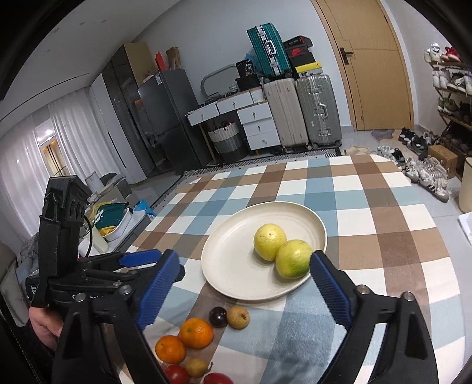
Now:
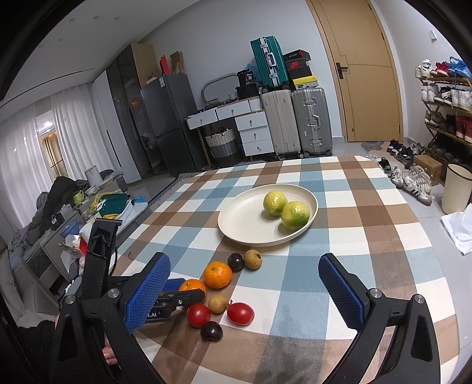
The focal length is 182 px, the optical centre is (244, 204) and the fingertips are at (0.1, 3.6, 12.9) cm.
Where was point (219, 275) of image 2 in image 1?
[197, 337]
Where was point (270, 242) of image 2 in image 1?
[260, 298]
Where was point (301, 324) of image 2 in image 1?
out of view
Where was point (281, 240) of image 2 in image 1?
[275, 295]
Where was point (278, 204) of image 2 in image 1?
[272, 246]
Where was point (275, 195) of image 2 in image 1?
[269, 232]
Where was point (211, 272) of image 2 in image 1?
[187, 334]
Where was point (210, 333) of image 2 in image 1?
out of view
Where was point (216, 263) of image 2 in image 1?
[194, 322]
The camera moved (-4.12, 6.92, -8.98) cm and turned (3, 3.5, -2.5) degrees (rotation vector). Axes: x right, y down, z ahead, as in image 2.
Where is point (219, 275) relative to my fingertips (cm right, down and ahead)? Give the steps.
Match in image 1: (197, 337)
Lens distortion: too large to triangulate
Depth ≈ 25.7 cm
Right of the camera ≈ -3.8 cm
Down from the camera ≈ 10.6 cm
From the fingertips = (right, down, depth) - fingertips = (-3.8, 10.6, 25.7) - (0.1, 3.6, 12.9) = (-3.9, 7.0, 12.8) cm
Would closing now pinch that exact spot? no
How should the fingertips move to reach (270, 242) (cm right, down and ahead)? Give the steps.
Match in image 1: (260, 298)
Lens distortion: too large to triangulate
Depth ≈ 29.7 cm
Right of the camera ≈ 4.3 cm
Down from the camera ≈ 6.4 cm
From the fingertips = (right, down, depth) - fingertips = (4.3, 6.4, 29.7) - (0.1, 3.6, 12.9) = (4.2, 2.8, 16.8) cm
Would closing now pinch that exact spot? no
